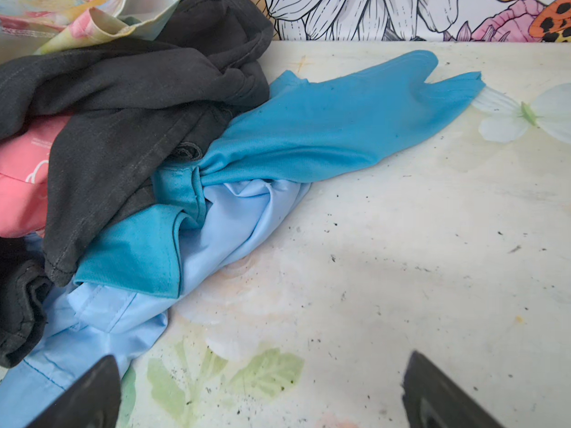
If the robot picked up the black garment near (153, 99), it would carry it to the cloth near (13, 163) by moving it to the left in the frame.
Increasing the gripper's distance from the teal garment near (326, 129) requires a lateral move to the left.
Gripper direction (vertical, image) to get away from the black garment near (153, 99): down.
